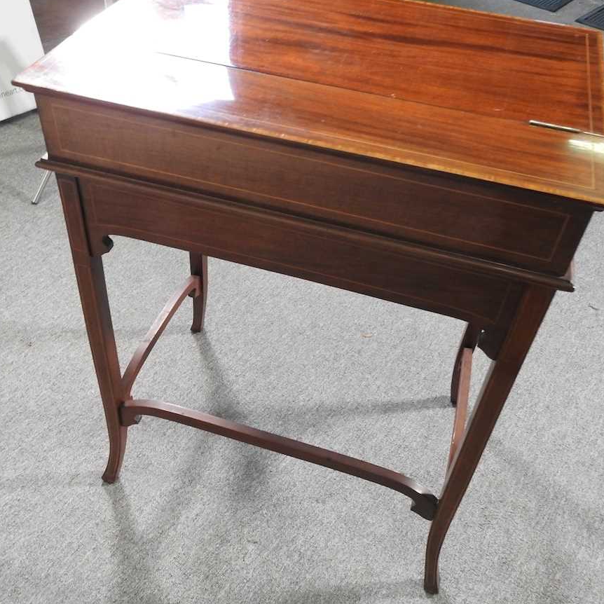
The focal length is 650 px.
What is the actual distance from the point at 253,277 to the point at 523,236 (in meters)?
1.13

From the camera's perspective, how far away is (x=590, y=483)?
4.42 ft

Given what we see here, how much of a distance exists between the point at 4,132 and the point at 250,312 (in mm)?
1194

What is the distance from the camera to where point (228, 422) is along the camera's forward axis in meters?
1.11

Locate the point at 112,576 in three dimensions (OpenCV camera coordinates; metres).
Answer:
(-0.33, 0.48, 1.14)

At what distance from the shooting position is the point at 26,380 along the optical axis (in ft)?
4.70

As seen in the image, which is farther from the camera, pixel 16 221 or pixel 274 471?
pixel 16 221

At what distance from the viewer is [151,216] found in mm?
822

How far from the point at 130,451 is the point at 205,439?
15 cm

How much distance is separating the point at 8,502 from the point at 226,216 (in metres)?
0.80

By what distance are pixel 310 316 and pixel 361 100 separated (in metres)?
0.94

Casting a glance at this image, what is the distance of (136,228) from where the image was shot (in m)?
0.84

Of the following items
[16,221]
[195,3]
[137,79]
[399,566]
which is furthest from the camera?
[16,221]

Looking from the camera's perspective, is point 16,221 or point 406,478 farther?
point 16,221

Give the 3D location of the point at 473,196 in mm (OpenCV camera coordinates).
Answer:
(172, -106, 656)

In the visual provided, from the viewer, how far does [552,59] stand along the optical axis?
855 millimetres

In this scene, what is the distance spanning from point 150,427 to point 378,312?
64 cm

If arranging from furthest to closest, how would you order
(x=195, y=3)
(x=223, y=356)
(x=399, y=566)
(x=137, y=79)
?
(x=223, y=356) → (x=399, y=566) → (x=195, y=3) → (x=137, y=79)

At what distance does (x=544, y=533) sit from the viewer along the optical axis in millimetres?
1260

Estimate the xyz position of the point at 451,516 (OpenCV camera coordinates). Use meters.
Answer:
(0.24, 0.34, 1.05)

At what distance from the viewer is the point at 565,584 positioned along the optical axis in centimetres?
119

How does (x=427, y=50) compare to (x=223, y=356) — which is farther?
(x=223, y=356)

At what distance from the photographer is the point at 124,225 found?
0.84 metres
